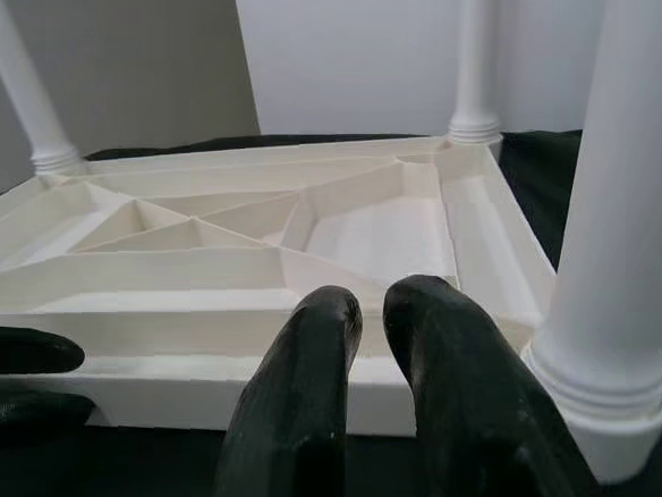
<question>Distance of the point at <86, 386> from camera < 9 centimeters? Answer in JSON.</question>
<answer>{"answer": false}</answer>
<question>Range to the point at <466, 365> (cm)? Answer in JSON.</question>
<answer>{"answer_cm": 6.6}</answer>
<question>depth from camera for the point at <495, 45>
(Unit: cm) Answer in JSON.</question>
<answer>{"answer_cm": 47.9}</answer>
<question>The point at <402, 209> and the point at <610, 221>: which one is nearer to the camera? Answer in JSON.</question>
<answer>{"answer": "point at <610, 221>"}</answer>
